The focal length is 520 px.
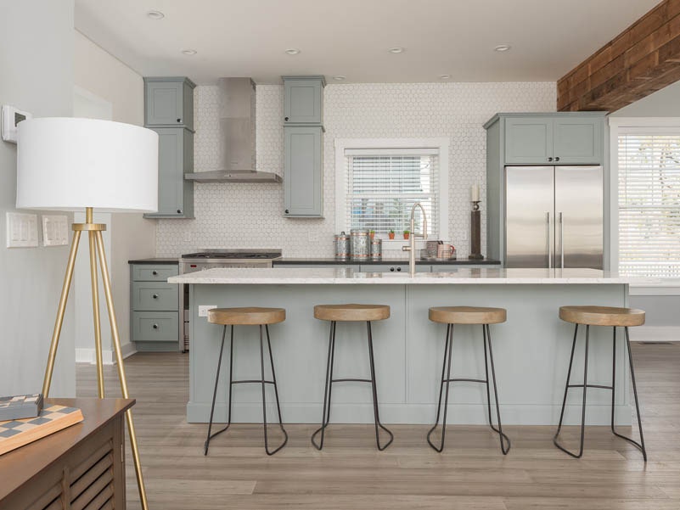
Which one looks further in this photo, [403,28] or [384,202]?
[384,202]

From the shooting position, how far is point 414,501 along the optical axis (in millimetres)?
2331

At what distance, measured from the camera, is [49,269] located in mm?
2039

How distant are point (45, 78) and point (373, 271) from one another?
3.78m

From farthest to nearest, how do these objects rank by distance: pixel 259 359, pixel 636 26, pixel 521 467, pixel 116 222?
pixel 116 222 → pixel 636 26 → pixel 259 359 → pixel 521 467

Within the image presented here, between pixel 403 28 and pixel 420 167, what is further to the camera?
pixel 420 167

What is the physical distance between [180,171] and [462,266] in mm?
3175

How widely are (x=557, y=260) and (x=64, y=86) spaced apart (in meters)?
4.62

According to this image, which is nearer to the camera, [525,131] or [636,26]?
[636,26]

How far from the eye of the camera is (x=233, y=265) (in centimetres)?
542

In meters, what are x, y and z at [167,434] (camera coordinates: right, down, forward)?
(-1.05, 1.09, 3.20)

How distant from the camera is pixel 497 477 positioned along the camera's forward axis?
2.57m

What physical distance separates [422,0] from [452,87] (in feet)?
7.10

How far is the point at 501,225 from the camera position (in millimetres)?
5362

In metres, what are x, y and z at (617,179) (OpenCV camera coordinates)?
(3.25, -0.88, 6.08)

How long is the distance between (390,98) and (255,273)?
3.41m

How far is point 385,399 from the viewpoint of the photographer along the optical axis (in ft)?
11.1

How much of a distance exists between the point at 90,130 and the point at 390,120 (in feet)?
15.4

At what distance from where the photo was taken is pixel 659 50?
3.94 m

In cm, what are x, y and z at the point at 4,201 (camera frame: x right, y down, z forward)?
(-113, -18, 179)

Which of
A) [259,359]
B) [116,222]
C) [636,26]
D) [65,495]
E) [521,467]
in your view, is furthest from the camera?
[116,222]

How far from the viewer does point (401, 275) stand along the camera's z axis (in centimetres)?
333

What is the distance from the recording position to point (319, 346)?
3.39m
